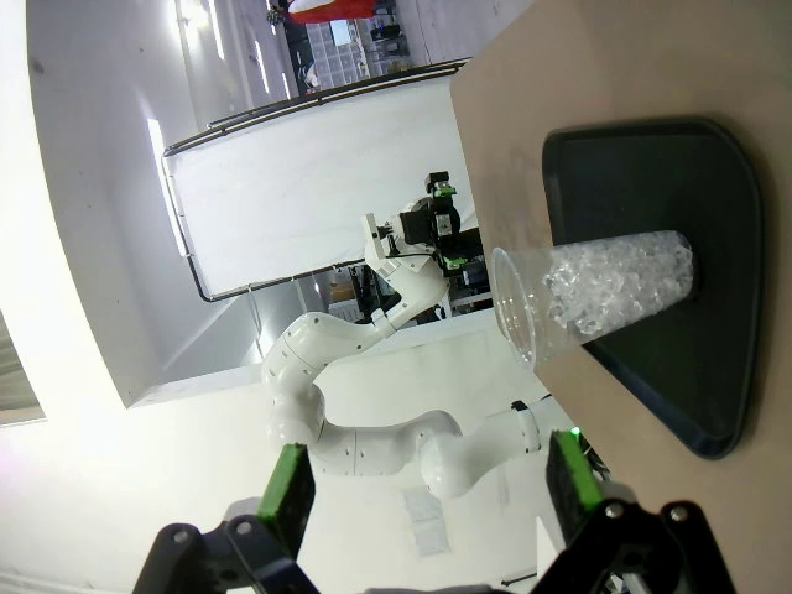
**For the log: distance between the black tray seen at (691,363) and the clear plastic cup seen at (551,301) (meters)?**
0.161

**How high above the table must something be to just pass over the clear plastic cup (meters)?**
0.151

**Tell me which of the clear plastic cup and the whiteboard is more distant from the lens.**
whiteboard

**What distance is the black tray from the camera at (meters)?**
0.313

